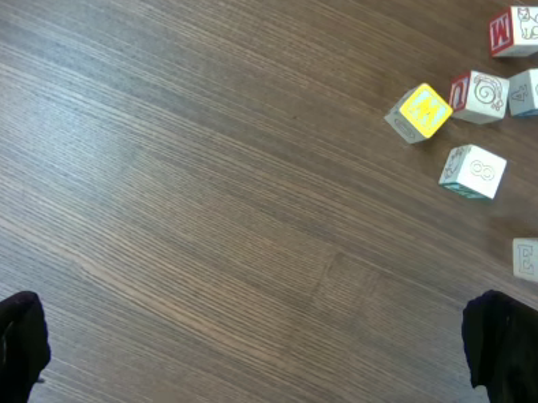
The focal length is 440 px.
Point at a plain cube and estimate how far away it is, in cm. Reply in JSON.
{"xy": [478, 89], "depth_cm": 31.9}
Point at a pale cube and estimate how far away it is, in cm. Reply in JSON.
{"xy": [473, 171], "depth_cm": 31.2}
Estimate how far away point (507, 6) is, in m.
0.362
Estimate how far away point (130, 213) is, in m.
0.320
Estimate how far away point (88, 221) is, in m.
0.317
